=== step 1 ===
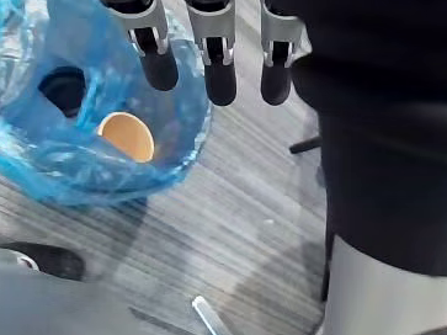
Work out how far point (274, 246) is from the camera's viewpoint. 0.704 metres
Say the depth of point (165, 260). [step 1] 0.625 metres
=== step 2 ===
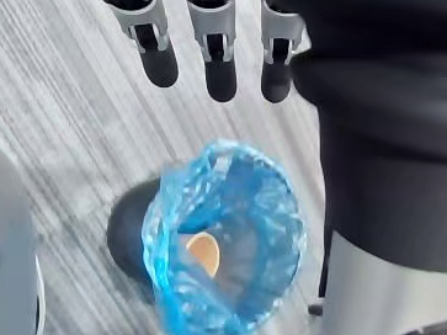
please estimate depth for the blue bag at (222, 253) 0.649 metres
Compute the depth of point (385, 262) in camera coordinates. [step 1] 0.073 metres
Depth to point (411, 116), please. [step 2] 0.055 metres
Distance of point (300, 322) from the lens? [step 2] 0.780 metres
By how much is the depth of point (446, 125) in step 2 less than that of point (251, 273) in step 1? 0.629 metres
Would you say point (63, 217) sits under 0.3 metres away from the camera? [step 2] no
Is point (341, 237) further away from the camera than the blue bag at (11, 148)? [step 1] no
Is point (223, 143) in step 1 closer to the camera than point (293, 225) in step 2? no
